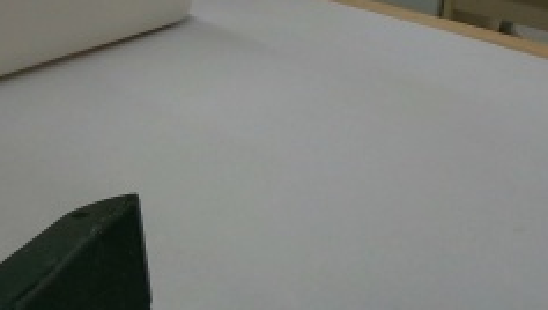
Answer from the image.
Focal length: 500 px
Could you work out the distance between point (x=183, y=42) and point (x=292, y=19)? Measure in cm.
Approx. 10.5 centimetres.
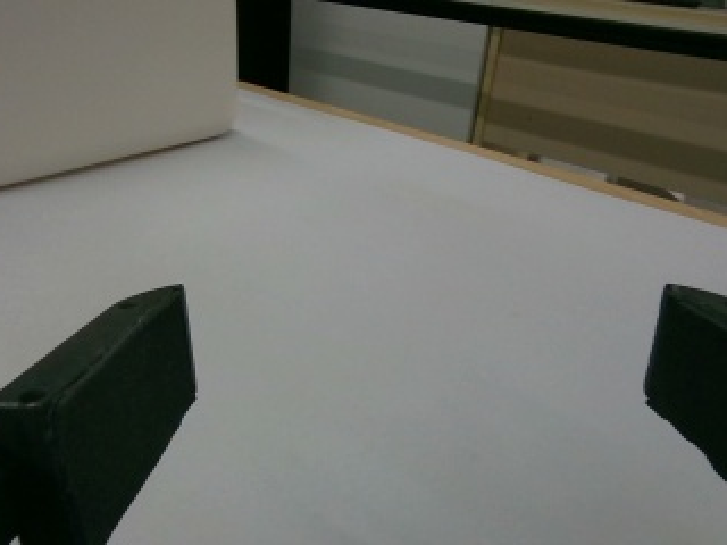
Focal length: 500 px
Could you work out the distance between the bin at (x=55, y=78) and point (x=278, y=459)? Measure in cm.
Approx. 30.3 centimetres.
